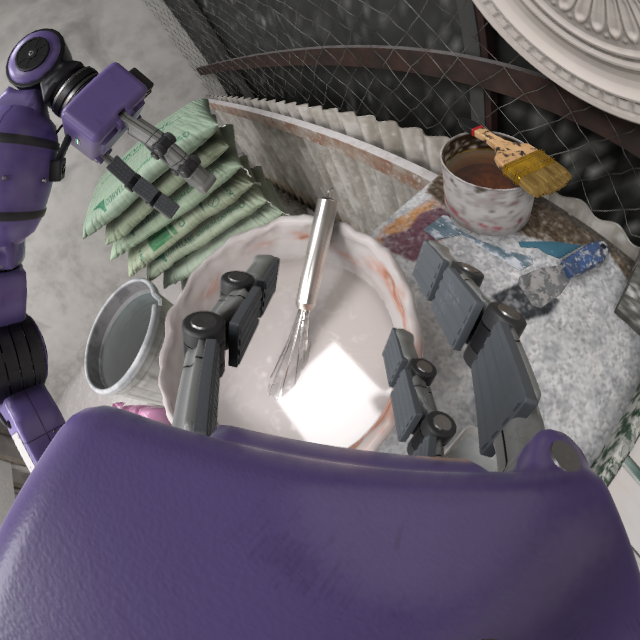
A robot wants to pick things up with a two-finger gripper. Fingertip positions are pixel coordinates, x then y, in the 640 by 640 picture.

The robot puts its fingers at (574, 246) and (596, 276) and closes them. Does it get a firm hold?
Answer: Yes

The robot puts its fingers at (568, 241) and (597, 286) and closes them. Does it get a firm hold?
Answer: No

